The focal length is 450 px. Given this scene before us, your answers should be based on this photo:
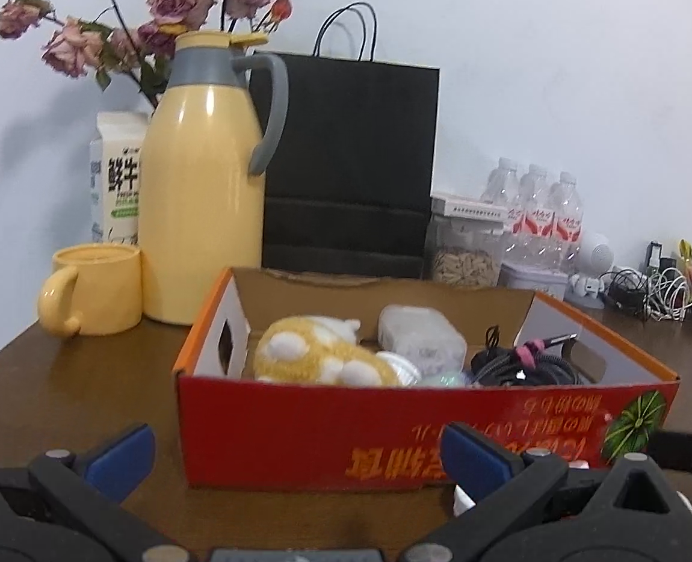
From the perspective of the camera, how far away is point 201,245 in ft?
1.402

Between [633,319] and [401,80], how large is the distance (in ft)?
1.852

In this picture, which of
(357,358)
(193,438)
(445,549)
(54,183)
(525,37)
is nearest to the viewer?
(445,549)

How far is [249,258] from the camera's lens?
0.466 metres

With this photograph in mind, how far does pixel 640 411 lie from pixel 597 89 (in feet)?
2.313

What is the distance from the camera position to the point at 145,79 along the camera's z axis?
1.630 feet

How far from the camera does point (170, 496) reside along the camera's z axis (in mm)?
205

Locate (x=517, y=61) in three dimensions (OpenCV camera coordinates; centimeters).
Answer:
(30.5, -38.4, 67.6)

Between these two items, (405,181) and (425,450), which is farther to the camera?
(405,181)

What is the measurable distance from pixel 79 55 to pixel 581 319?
581mm

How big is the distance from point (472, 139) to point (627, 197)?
365mm

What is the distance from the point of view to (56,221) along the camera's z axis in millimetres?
633

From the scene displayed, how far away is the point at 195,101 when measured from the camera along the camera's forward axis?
1.330 ft

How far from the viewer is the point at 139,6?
57.2 centimetres

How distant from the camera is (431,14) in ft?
2.099

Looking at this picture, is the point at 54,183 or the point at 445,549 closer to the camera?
the point at 445,549

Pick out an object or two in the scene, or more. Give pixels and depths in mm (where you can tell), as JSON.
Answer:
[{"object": "clear plastic case", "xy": [422, 335]}, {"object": "yellow plush toy", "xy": [320, 356], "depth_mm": 281}, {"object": "yellow thermos", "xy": [206, 185], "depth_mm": 416}, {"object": "open red cardboard box", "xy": [362, 431], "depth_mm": 213}]

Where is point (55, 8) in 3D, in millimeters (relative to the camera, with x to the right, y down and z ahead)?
(-472, -482, 542)
